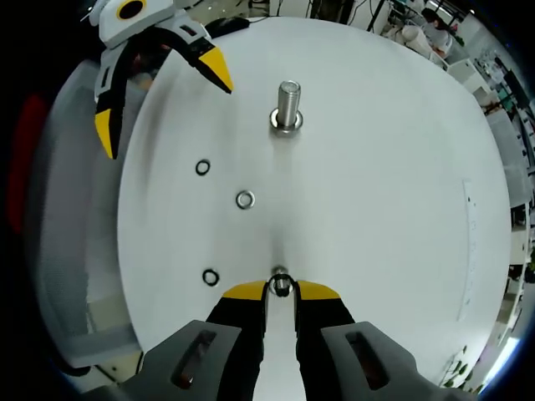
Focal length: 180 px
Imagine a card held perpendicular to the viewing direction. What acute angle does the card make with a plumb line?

80°

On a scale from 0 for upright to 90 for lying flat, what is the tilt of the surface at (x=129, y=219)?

90°

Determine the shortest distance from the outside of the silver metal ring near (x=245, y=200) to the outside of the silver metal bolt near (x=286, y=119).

66 mm

